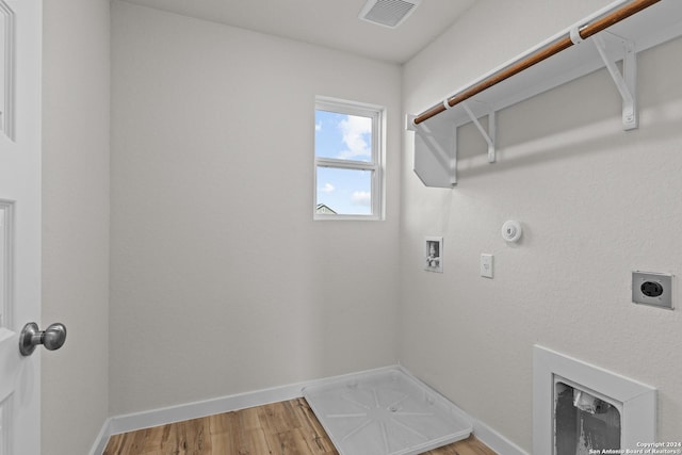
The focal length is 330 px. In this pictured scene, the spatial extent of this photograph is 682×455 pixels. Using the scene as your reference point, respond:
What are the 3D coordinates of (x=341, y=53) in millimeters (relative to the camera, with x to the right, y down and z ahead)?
(4, -1206, 2285)

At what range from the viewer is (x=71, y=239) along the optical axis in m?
1.30

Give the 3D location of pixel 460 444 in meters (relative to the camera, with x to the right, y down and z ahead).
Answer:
(0.62, 1.13, 1.71)

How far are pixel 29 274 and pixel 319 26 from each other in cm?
193

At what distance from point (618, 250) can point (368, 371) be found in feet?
5.68

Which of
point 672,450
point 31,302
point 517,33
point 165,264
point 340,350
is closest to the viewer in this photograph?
point 31,302

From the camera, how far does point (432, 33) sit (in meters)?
2.07

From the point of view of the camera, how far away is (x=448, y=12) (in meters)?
1.87

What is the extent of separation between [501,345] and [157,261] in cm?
190

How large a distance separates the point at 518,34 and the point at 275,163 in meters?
1.46

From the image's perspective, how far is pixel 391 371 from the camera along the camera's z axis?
2.42 metres

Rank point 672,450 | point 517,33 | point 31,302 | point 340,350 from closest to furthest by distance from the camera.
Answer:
point 31,302 → point 672,450 → point 517,33 → point 340,350

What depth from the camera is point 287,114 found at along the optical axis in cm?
213

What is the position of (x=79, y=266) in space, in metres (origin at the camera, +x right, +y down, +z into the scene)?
(-1.10, 0.17, 1.38)

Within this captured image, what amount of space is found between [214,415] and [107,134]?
1696 millimetres

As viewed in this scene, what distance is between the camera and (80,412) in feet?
4.59

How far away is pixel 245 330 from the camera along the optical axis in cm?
206

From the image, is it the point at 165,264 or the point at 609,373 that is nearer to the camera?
the point at 609,373

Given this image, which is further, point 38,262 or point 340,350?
point 340,350

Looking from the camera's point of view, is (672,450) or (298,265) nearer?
(672,450)

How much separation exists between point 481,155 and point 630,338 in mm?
1033

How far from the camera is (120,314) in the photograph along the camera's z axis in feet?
5.95

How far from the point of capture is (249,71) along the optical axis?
2051 mm
